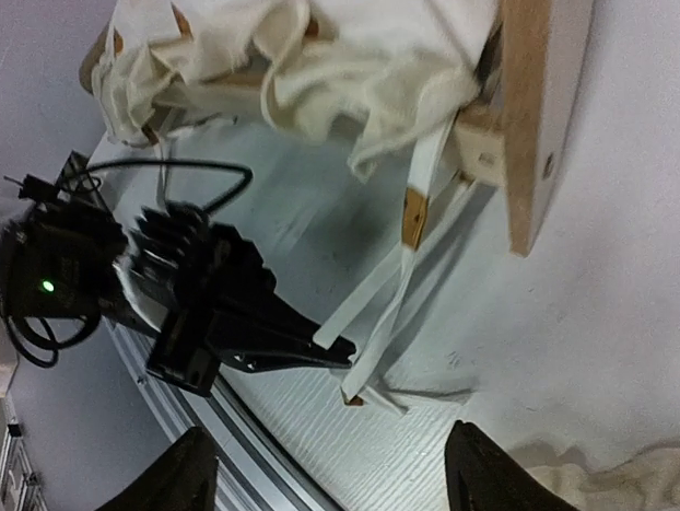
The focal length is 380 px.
<question>which of pixel column 28, row 167 and pixel column 337, row 212 does the camera see from farther away</question>
<answer>Pixel column 28, row 167.</answer>
<question>Between pixel column 558, row 236 and pixel column 320, row 107, which is at greater depth?</question>
<answer>Pixel column 558, row 236.</answer>
<question>How do pixel column 428, row 415 and pixel column 262, row 130 compare, which is closer to the camera?</question>
<answer>Pixel column 428, row 415.</answer>
<question>What's the z-distance of pixel column 647, row 303 from the camera?</question>
<answer>Approximately 18.3 cm.</answer>
<question>Please estimate how far pixel column 647, row 303 lies from pixel column 428, row 415.</question>
<answer>Approximately 16.5 cm.</answer>
